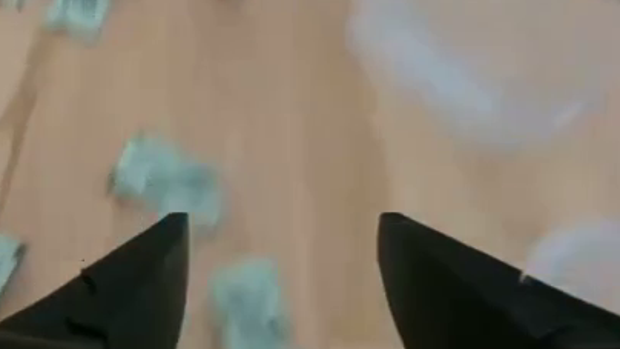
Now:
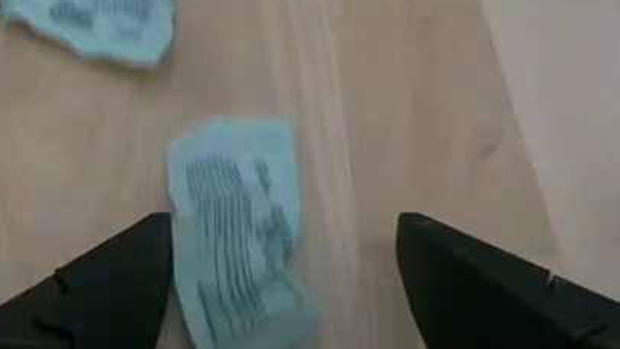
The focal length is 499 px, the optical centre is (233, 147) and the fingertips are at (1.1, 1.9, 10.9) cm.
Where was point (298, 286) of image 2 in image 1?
out of view
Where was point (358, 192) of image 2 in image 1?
[318, 304]
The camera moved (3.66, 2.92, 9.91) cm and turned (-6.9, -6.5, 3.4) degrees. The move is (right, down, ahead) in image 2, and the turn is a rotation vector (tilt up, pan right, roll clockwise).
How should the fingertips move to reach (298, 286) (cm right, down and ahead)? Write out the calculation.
Same point in image 1: out of view, so can't triangulate
Depth by eye ≈ 11.0 cm
Right of the camera = (x - centre x) * depth / focal length = (298 - 233) * 11.0 / 499 = 1.4 cm
Down from the camera = (y - centre y) * depth / focal length = (286 - 147) * 11.0 / 499 = 3.1 cm
Offset = (right, down, depth) - fingertips = (1.4, 3.1, 11.0) - (1.1, 1.9, 10.9) = (0.3, 1.2, 0.1) cm
Between the fingers? maybe
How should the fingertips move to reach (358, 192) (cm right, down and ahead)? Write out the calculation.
Same point in image 1: (318, 304)
Lens distortion: small
Corrected for the turn = (318, 304) rotated by (6.9, 6.5, -3.4) degrees = (382, 236)
Disparity in y = 236 - 192 = 44 px
Pixels from centre = 236 - 147 = 89 px
Depth = (focal length * move down - pixels from centre * move ahead) / disparity = (499 * 2.92 - 89 * 9.91) / 44 = (1457.08 - 881.99) / 44 = 575.09 / 44 = 13.1 cm
Right of the camera = (x - centre x) * depth / focal length = (358 - 233) * 13.1 / 499 = 3.3 cm
Down from the camera = (y - centre y) * depth / focal length = (192 - 147) * 13.1 / 499 = 1.2 cm
Offset = (right, down, depth) - fingertips = (3.3, 1.2, 13.1) - (1.1, 1.9, 10.9) = (2.2, -0.7, 2.2) cm
Between the fingers? no
